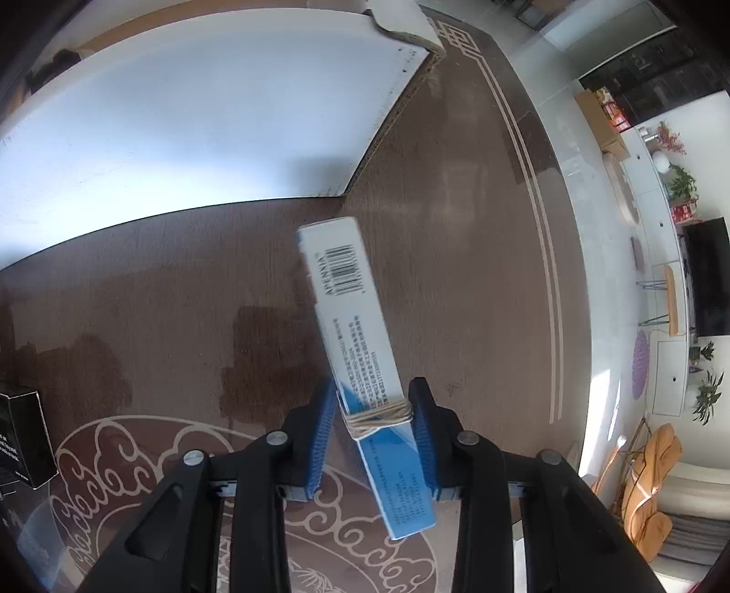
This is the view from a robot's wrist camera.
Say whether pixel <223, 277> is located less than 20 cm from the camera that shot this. Yes
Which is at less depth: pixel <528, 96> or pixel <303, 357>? Between pixel <528, 96> and pixel <303, 357>, the lens is nearest to pixel <303, 357>.
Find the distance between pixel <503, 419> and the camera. Pixel <503, 419> is at a depth of 16.2 cm.
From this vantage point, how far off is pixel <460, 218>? The distance between the camera and pixel <460, 218> comes out to 15.9 cm.
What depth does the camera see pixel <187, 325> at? From where the picture was taken, pixel <187, 325> is about 10.9 cm away.
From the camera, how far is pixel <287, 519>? From where the picture was taken, pixel <287, 519> is about 11.5 cm away.
